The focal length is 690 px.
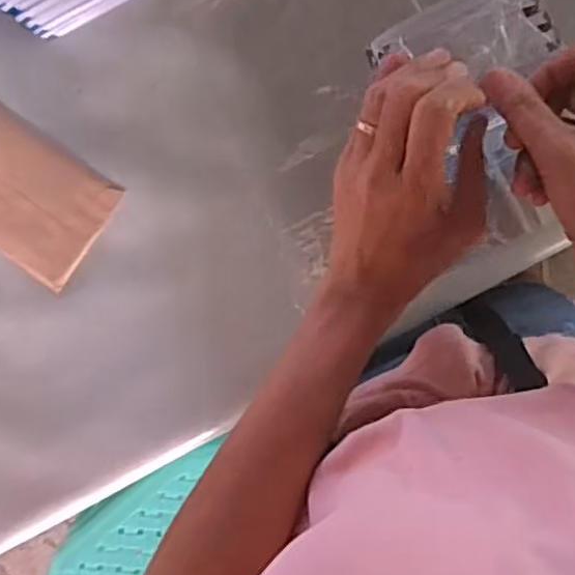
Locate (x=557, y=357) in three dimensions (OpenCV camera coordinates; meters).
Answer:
(0.165, 0.042, 0.407)

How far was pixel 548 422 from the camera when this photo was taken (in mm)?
323

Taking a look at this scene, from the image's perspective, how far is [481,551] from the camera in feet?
0.800

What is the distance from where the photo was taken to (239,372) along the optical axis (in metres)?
0.502

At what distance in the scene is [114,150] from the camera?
0.509 meters

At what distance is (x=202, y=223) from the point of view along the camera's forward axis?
507mm

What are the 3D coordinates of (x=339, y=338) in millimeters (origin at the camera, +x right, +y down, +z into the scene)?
(30, 27, 383)

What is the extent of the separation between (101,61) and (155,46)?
0.042 m

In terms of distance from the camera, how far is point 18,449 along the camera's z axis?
0.529 m

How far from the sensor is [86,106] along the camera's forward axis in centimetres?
50.8

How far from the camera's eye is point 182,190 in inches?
19.95

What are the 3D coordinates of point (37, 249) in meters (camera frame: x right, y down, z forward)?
(-0.180, -0.030, 0.521)

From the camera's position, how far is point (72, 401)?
1.709 feet

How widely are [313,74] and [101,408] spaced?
11.27 inches

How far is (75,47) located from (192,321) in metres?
0.218
